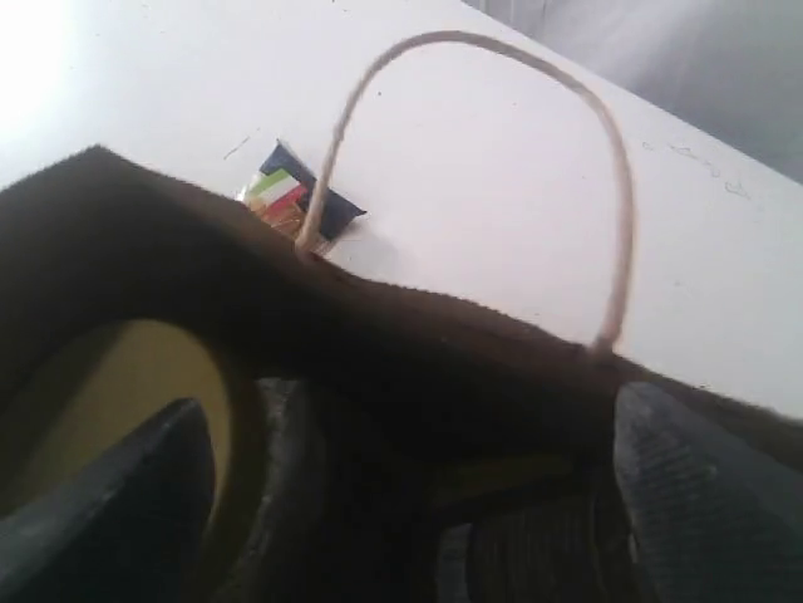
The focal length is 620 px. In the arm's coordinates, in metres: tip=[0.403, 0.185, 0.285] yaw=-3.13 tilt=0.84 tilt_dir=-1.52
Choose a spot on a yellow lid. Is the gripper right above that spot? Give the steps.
Yellow lid: pixel (138, 378)
Going straight down, the gripper lands at: (414, 551)
Offset right in the picture ≈ -0.080 m
Offset up in the picture ≈ 0.031 m
Picture right, in the arm's axes = (cos(yaw), sin(yaw)) = (cos(-3.13), sin(-3.13)) = (-1.000, -0.012)
Picture up, in the arm's axes = (-sin(yaw), cos(yaw)) = (0.012, -1.000)
Move = offset right × picture right + offset up × picture up = -0.080 × (-1.000, -0.012) + 0.031 × (0.012, -1.000) = (0.080, -0.030) m
Goal = tip + move = (0.403, 0.185) + (0.080, -0.030) = (0.483, 0.155) m
Distance to move = √(0.080² + (-0.030)²) = 0.085 m
Lined up (within 0.02 m)? 0.085 ≥ 0.02, so no
